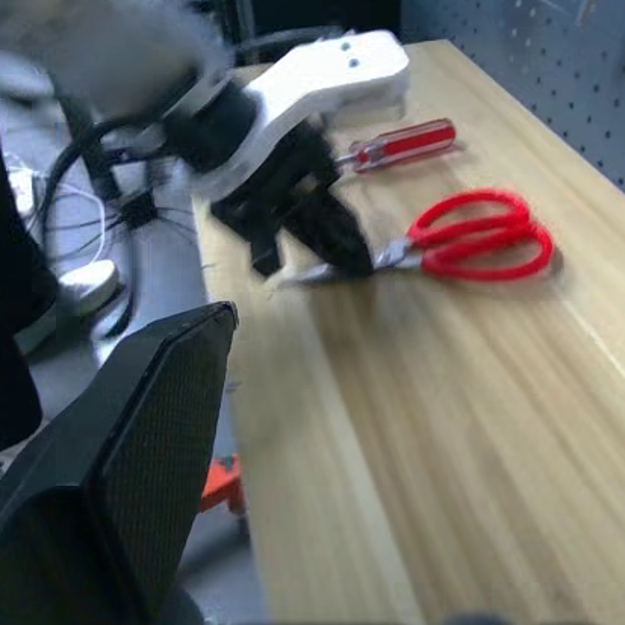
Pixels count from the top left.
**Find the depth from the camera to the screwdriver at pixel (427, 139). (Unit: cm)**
44.4 centimeters

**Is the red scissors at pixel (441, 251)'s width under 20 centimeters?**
Yes

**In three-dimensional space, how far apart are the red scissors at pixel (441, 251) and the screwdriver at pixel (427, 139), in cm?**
11.8 centimeters

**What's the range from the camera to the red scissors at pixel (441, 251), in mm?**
362 millimeters

